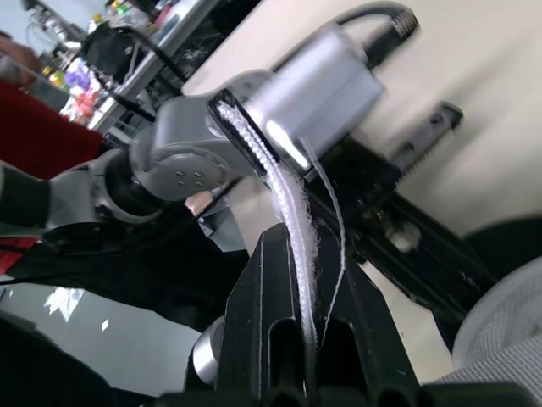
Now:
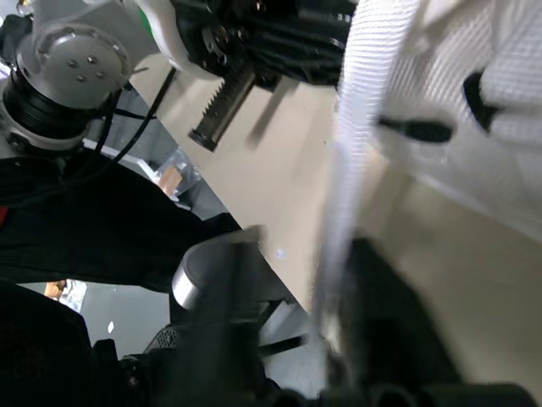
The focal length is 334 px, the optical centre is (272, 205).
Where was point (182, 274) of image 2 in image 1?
[207, 343]
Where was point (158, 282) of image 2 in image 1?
[169, 310]
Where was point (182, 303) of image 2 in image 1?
[199, 370]
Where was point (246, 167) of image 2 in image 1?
hidden
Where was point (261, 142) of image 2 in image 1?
hidden
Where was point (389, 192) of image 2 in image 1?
out of view
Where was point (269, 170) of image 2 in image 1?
hidden
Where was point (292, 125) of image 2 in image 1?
hidden
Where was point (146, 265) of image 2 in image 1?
[162, 293]
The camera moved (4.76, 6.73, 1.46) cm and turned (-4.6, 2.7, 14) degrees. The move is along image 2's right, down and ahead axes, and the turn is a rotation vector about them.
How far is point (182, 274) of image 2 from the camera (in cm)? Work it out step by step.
Same point in image 1: (207, 343)
Lens distortion: small
Corrected for the turn = (207, 343) rotated by (4.6, -2.7, -14) degrees = (224, 327)
Parallax in y = 327 - 274 = 53 px
Pixels from centre = 327 - 205 = 122 px
Depth = (focal length * move down - pixels from centre * move ahead) / parallax = (334 * 6.73 - 122 * 1.46) / 53 = (2247.82 - 178.12) / 53 = 2069.7 / 53 = 39.1 cm
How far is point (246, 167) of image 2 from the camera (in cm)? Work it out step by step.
Same point in image 1: hidden, so can't triangulate
Depth ≈ 19.6 cm
